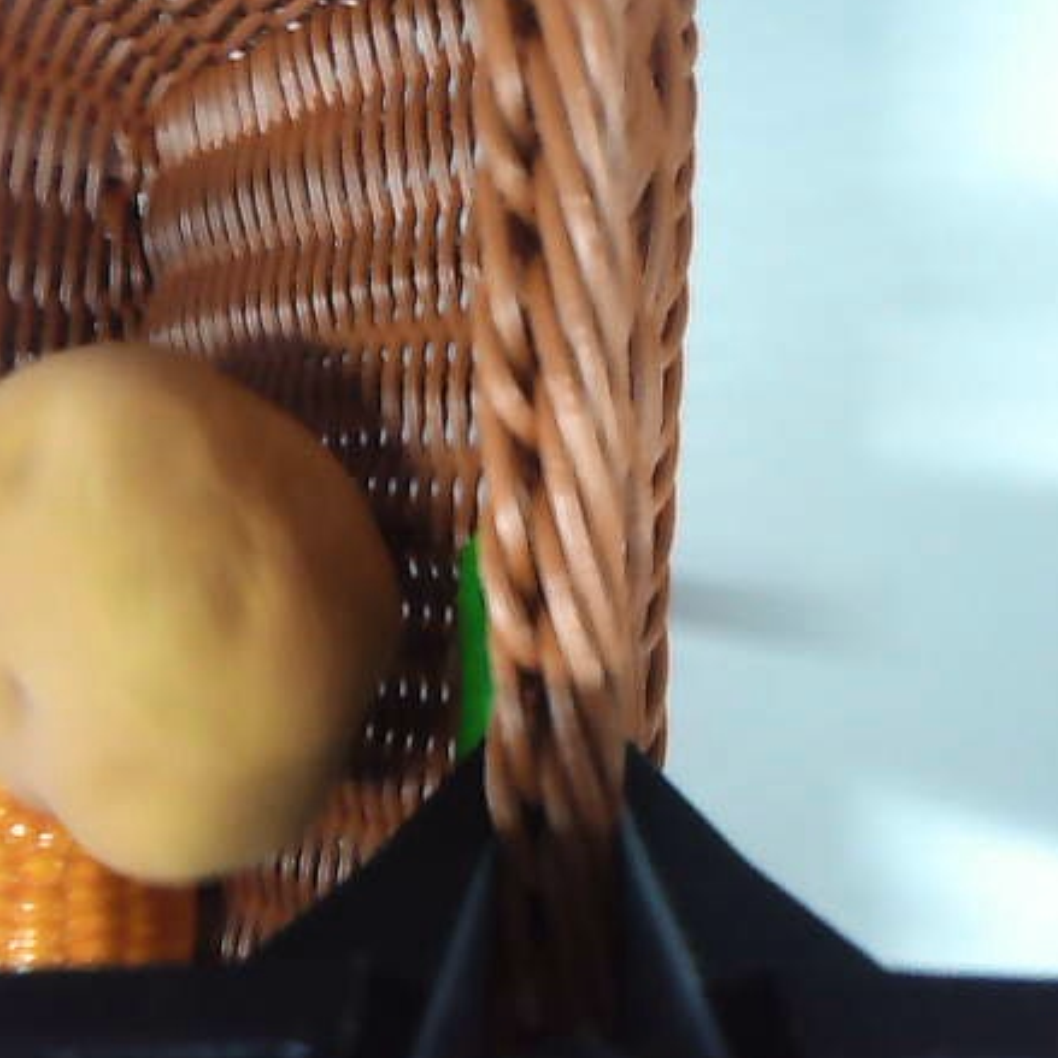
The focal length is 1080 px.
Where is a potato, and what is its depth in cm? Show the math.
Location: (157, 596)
Edge pixels: (6, 782), (290, 417)
Size in the image = √((290 - 6)² + (782 - 417)²) = 462 px
True size ≈ 6.6 cm
Distance from the camera = focal length · true size / size in the image = 1080 · 6.6 / 462 = 15.4 cm
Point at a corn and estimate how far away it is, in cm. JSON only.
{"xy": [13, 897], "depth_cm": 17.9}
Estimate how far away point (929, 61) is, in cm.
23.5
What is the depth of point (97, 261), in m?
0.232
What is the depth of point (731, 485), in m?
0.241
